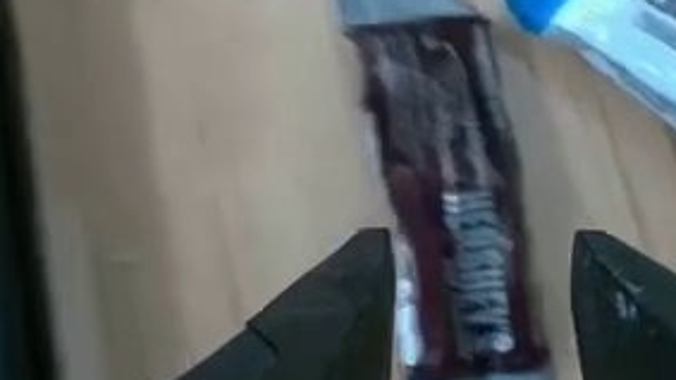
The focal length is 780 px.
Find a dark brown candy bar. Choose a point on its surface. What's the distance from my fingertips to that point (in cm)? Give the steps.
Where the fingertips would meet: at (492, 271), depth ~ 11.0 cm
Dark brown candy bar: at (471, 342), depth ~ 14.2 cm
Forward = object depth - fingertip depth = 14.2 - 11.0 = 3.2 cm
Right of the fingertips ~ -0.1 cm
Down from the fingertips ~ 1.9 cm
Total distance = sqrt(forward**2 + right**2 + down**2) = sqrt(3.2**2 + (-0.1)**2 + 1.9**2) = 3.7 cm
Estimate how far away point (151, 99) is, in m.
0.159
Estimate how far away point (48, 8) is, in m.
0.161
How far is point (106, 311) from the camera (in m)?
0.152
